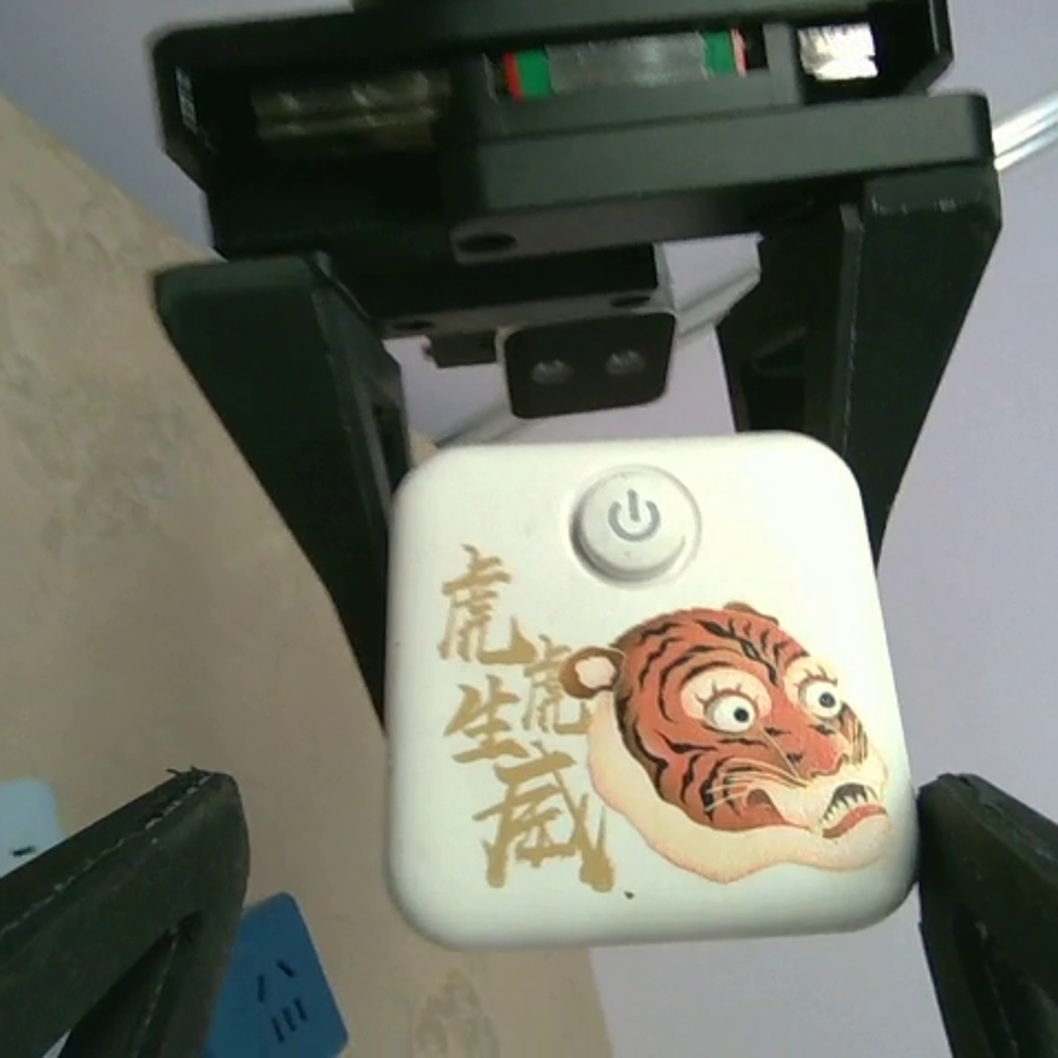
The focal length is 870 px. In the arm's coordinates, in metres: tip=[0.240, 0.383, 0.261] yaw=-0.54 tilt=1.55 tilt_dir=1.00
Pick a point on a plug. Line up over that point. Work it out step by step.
Plug: at (635, 706)
Going straight down, the gripper lands at: (575, 824)
Gap right in the picture ≈ -0.010 m, ignoring height (the point only appears right of the landing spot because of the viewpoint)
Gap up in the picture ≈ 0.002 m
Picture right, in the arm's axes = (cos(yaw), sin(yaw)) = (cos(-0.54), sin(-0.54)) = (0.858, -0.514)
Picture up, in the arm's axes = (-sin(yaw), cos(yaw)) = (0.514, 0.858)
Move = gap right × picture right + gap up × picture up = -0.010 × (0.858, -0.514) + 0.002 × (0.514, 0.858) = (-0.008, 0.007) m
New position = tip + move = (0.240, 0.383) + (-0.008, 0.007) = (0.232, 0.390) m
Length of the move = √((-0.008)² + 0.007²) = 0.011 m
Lined up already (within 0.02 m)? 0.011 < 0.02, so yes
